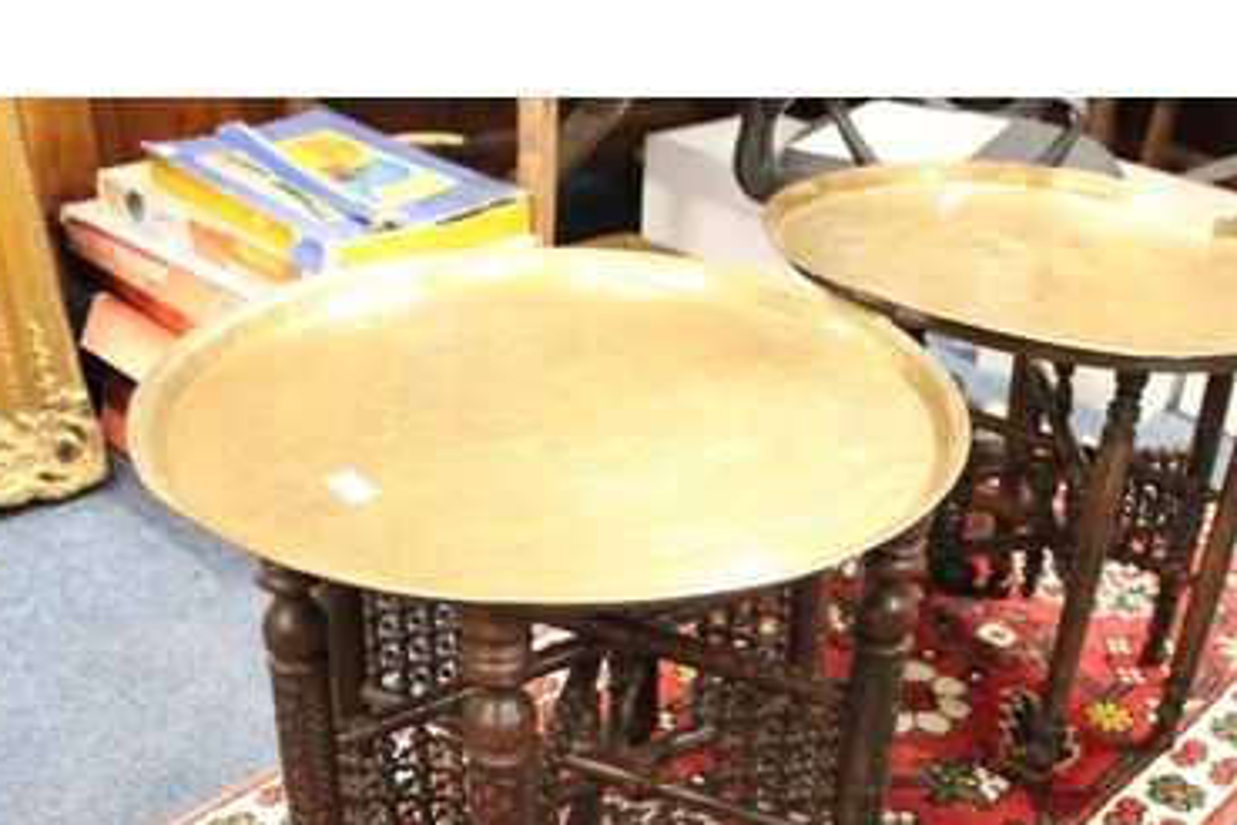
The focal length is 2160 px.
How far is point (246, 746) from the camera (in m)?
1.927
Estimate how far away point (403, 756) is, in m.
1.657
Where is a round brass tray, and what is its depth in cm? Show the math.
Position in the image: (548, 427)
Edges: (132, 427), (963, 434)
Size in the image = √((963 − 132)² + (434 − 427)²) = 831 px
Real size ≈ 58.0 cm
Depth = focal length × real size / size in the image = 2160 × 58.0 / 831 = 150.8 cm
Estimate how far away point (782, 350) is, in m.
1.619
